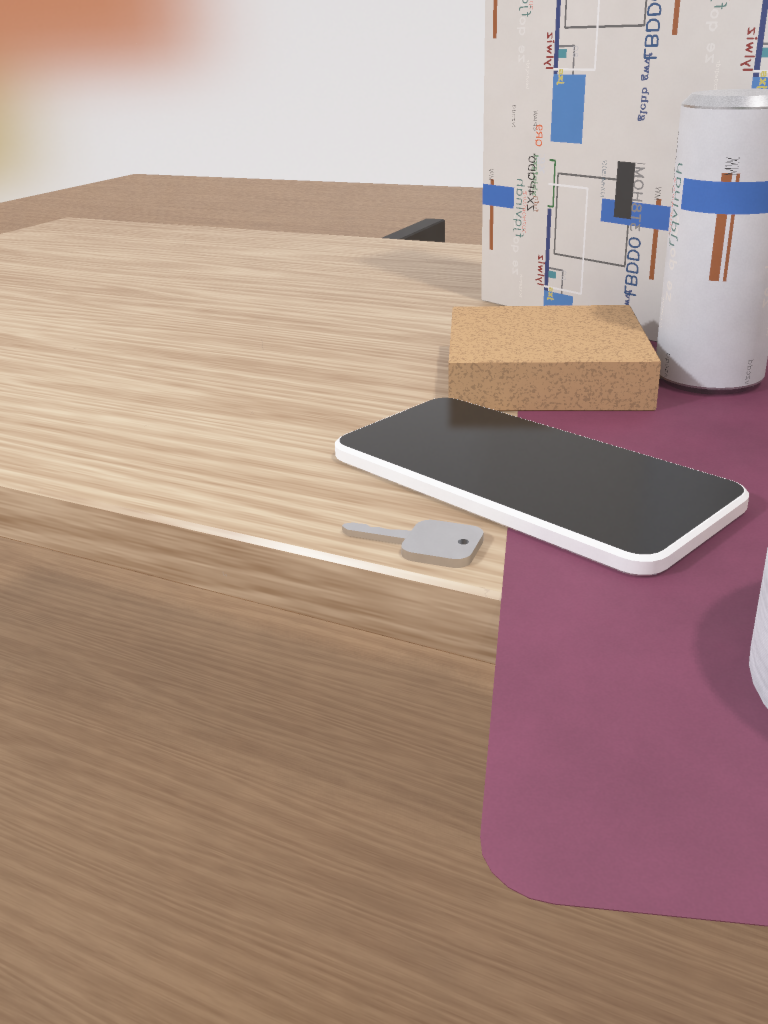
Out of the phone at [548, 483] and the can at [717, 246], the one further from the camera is the can.
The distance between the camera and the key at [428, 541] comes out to 33.6cm.
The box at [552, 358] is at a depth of 44.4cm.
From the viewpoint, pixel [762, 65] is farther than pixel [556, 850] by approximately 23.4cm.
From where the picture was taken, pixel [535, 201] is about 57.5cm away.
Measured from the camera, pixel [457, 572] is 32.4cm away.
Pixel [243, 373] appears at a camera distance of 51.9cm.
